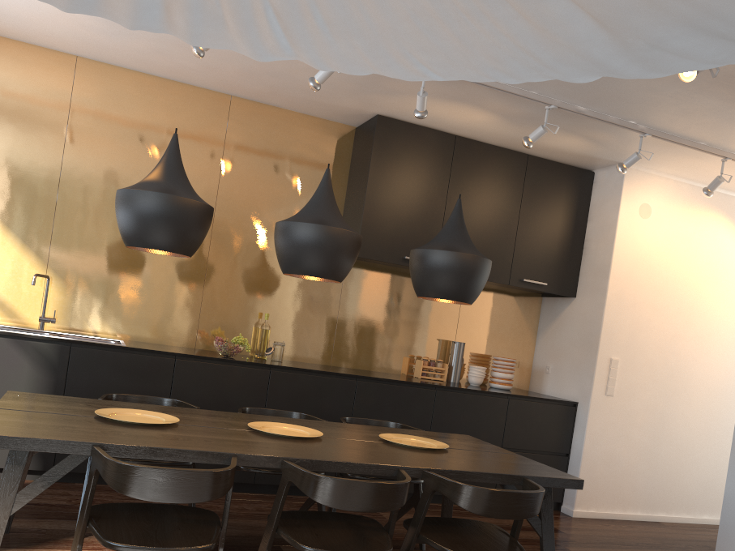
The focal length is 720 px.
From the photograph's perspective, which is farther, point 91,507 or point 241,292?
point 241,292

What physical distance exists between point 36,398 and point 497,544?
217cm

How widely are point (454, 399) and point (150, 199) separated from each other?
10.0 ft

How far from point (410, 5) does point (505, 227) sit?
5.28 metres

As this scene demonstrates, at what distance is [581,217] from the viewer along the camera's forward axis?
19.6 feet

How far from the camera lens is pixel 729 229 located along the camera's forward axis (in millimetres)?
6053

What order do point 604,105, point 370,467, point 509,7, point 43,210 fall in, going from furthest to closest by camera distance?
point 43,210 → point 604,105 → point 370,467 → point 509,7

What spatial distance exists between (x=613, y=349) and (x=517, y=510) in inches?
125

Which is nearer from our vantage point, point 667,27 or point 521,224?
point 667,27

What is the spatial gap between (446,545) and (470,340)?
3.40m

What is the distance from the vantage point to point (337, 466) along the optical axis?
2.78 m

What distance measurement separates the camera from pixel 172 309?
5255mm

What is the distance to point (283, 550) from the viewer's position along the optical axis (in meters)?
3.65

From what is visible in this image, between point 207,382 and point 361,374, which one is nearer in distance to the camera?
point 207,382

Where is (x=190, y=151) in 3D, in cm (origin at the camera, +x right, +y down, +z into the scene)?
(-129, -90, 533)

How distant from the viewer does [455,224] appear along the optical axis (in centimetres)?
358

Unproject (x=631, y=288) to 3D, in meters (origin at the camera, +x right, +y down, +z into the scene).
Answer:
(2.09, 0.10, 5.69)

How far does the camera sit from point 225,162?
5.42 metres

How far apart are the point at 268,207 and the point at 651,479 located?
12.4 ft

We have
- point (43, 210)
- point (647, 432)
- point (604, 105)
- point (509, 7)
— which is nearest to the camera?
point (509, 7)

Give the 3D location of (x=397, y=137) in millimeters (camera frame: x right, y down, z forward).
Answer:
(221, -1013, 5401)

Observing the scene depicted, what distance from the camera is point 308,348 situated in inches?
221

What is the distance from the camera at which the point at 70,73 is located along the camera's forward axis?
506 centimetres
